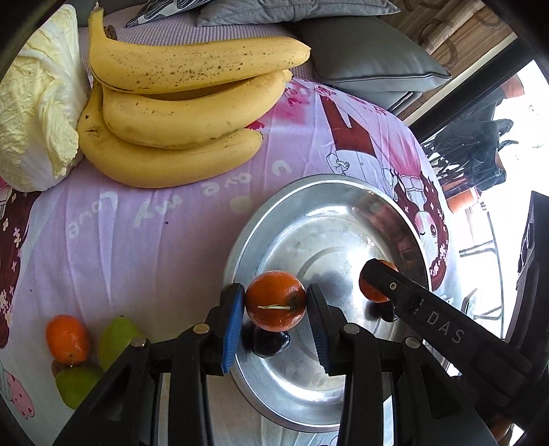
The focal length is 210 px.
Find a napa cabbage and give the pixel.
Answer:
[37,113]

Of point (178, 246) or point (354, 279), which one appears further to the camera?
point (354, 279)

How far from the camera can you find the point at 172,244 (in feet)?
0.472

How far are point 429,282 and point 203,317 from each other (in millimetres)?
237

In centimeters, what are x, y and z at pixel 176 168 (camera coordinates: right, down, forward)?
(-7.5, -5.2, 14.3)

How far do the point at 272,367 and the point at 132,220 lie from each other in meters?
0.158

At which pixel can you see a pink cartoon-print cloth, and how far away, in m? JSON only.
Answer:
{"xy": [137, 233], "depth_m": 0.136}

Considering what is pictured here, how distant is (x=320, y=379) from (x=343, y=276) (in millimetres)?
100

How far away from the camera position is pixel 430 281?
7.58 inches

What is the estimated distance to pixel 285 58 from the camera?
0.119 meters

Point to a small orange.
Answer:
[67, 339]

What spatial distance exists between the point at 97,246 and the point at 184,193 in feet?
0.279

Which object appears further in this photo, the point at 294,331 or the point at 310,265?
the point at 310,265

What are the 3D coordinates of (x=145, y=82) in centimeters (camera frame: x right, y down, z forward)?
(-7.9, -9.5, 8.6)

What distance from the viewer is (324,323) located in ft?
0.272

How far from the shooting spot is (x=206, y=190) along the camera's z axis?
0.166 m

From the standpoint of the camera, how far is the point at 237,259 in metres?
0.129

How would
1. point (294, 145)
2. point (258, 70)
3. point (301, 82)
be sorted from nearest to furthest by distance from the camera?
point (258, 70) < point (294, 145) < point (301, 82)

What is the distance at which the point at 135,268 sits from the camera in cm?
12.9

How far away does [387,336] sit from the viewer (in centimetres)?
19.0
